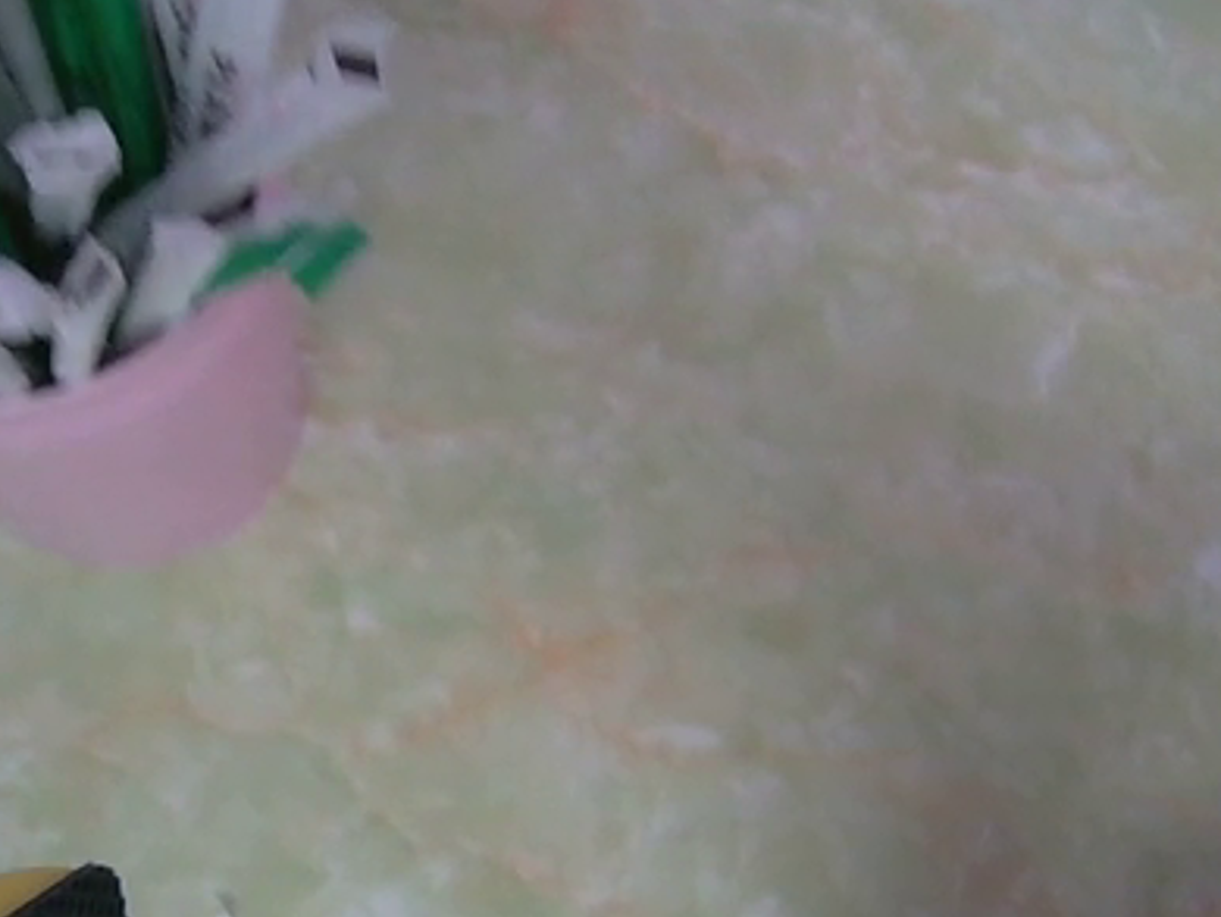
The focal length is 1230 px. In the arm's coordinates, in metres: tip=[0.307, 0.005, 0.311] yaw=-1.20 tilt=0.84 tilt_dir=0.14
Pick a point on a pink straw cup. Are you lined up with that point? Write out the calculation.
Pink straw cup: at (136, 427)
Going straight down, the gripper lands at: (437, 848)
Gap right in the image ≈ -0.076 m
Gap up in the image ≈ 0.082 m
Image right, in the arm's axes = (cos(yaw), sin(yaw)) = (cos(-1.20), sin(-1.20)) = (0.362, -0.932)
Image up, in the arm's axes = (-sin(yaw), cos(yaw)) = (0.932, 0.362)
Move = gap right × image right + gap up × image up = -0.076 × (0.362, -0.932) + 0.082 × (0.932, 0.362) = (0.049, 0.101) m
New position = tip + move = (0.307, 0.005) + (0.049, 0.101) = (0.356, 0.106) m
Length of the move = √(0.049² + 0.101²) = 0.112 m
Lined up (within 0.02 m)? 0.112 ≥ 0.02, so no
